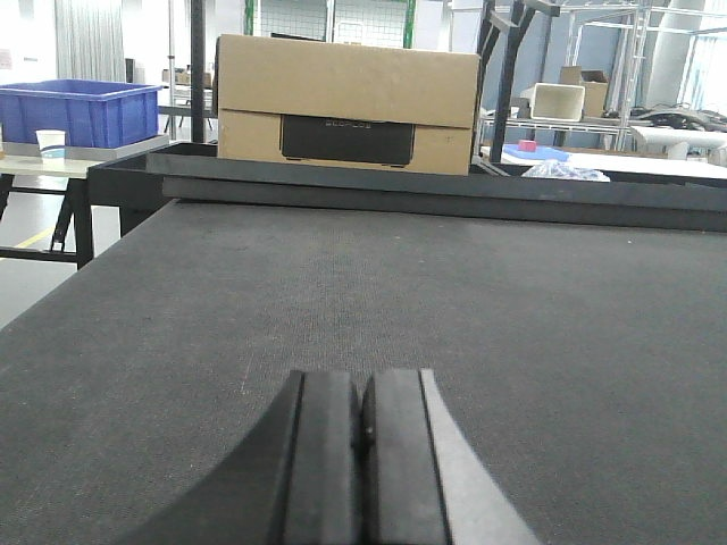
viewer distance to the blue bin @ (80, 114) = 147cm
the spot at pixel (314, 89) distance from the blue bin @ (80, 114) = 82cm
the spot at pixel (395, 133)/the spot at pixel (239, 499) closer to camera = The spot at pixel (239, 499)
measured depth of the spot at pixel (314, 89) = 97cm
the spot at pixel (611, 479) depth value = 35cm
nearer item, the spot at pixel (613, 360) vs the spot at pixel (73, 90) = The spot at pixel (613, 360)
